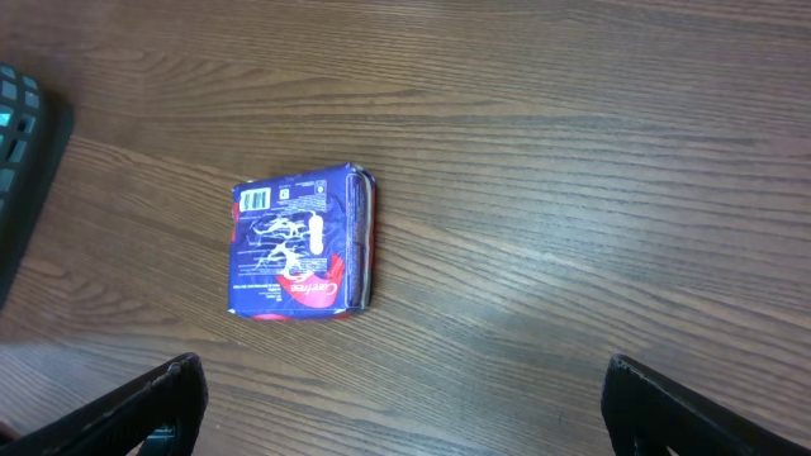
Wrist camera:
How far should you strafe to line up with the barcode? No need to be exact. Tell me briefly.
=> 13 centimeters to the left, approximately.
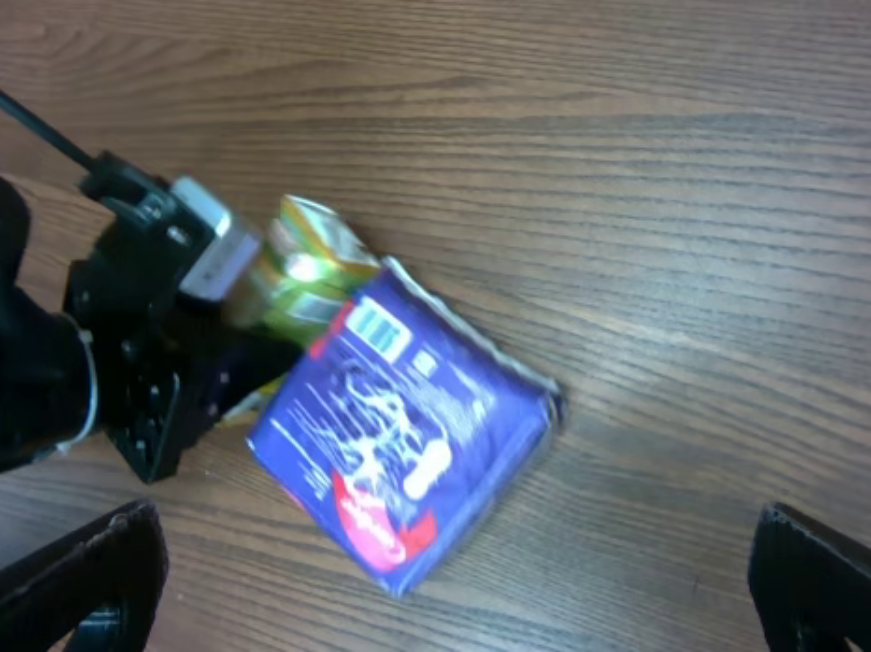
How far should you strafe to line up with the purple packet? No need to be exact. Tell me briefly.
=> 2 centimeters to the left, approximately.
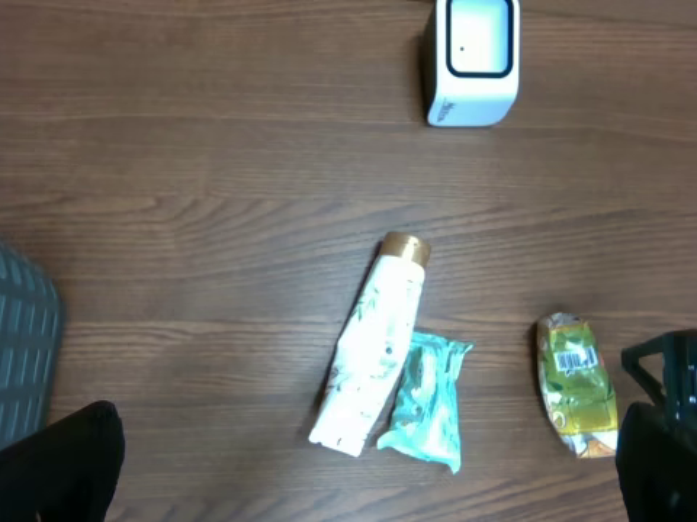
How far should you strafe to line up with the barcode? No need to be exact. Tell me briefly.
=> 20 centimeters to the right, approximately.
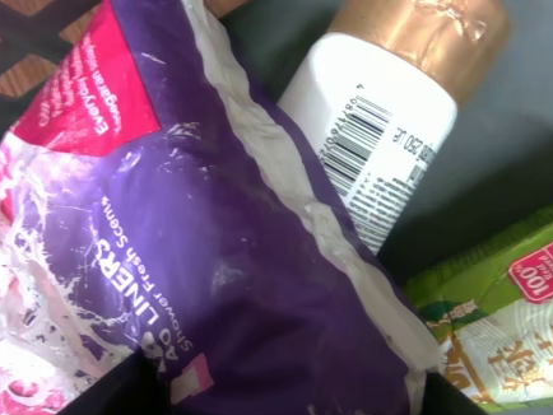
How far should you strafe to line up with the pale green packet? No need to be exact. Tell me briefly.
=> 7 centimeters to the right, approximately.
